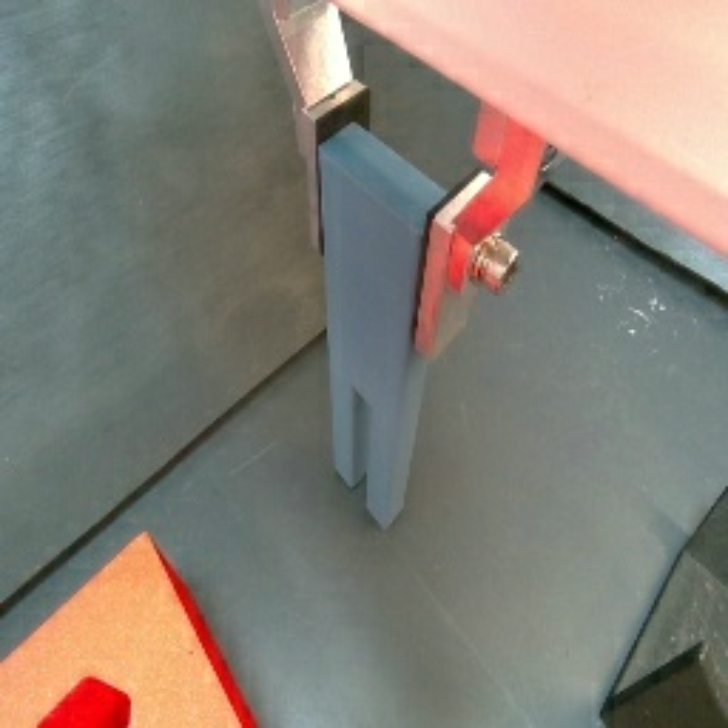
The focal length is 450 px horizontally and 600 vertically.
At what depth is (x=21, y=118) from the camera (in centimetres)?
21.5

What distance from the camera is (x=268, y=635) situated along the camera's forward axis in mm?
210

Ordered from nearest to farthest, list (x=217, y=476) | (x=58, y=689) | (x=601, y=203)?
(x=58, y=689)
(x=217, y=476)
(x=601, y=203)

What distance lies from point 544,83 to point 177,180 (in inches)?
8.98

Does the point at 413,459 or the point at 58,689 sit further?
the point at 413,459

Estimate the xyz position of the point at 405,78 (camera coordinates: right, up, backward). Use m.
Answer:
(0.036, 0.155, -0.317)

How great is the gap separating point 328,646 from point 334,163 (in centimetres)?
16.3

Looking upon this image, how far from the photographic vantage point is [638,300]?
1.001 feet

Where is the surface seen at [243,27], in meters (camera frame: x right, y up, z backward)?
(-0.067, 0.153, -0.264)

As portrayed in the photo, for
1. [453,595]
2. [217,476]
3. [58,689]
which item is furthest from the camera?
[217,476]

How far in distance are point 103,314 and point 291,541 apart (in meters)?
0.133

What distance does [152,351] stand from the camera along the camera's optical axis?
24.4 centimetres

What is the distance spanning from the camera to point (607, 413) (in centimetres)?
26.2

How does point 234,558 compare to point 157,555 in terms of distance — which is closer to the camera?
point 157,555

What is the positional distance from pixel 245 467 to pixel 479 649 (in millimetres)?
141

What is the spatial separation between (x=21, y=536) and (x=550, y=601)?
259 millimetres

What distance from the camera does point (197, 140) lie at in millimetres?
253

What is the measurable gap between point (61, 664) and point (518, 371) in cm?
25.4

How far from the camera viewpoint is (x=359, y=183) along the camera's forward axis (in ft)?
0.402

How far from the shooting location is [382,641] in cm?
20.7

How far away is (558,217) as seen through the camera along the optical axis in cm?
35.1

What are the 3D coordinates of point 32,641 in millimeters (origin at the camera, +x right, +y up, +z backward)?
(-120, -77, -165)
